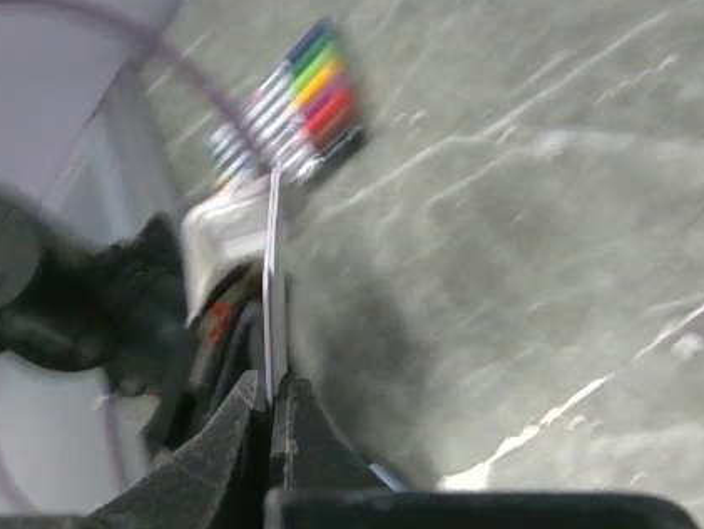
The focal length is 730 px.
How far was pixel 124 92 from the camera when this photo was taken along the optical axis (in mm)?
718

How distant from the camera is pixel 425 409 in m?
0.398

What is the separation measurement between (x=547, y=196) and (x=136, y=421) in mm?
396

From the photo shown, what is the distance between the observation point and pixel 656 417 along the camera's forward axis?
1.033 ft

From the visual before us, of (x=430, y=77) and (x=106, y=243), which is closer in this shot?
(x=430, y=77)

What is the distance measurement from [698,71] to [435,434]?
8.45 inches

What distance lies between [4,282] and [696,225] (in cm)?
29.3

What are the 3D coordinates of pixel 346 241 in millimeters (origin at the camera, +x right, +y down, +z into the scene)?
(-4, -14, 464)

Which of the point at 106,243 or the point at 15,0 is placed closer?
the point at 15,0

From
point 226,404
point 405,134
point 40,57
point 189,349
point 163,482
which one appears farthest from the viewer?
point 40,57

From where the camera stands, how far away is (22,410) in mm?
767

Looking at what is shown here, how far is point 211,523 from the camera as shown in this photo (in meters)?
0.071

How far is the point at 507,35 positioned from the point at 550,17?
1.02 inches

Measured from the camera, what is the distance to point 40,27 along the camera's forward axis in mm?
649

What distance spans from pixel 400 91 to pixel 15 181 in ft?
1.605

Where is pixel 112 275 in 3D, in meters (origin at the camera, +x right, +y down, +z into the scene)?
(-0.123, 0.006, 0.367)

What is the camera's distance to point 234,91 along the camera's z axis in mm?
582

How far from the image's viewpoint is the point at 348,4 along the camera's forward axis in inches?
19.82

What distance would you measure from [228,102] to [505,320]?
317mm

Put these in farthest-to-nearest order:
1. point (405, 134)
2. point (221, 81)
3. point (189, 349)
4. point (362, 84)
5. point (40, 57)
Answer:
point (40, 57) > point (221, 81) > point (362, 84) > point (405, 134) > point (189, 349)

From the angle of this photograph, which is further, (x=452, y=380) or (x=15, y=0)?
(x=15, y=0)

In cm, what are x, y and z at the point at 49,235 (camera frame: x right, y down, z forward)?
(-13.1, -1.3, 30.6)

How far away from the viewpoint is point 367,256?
1.473ft
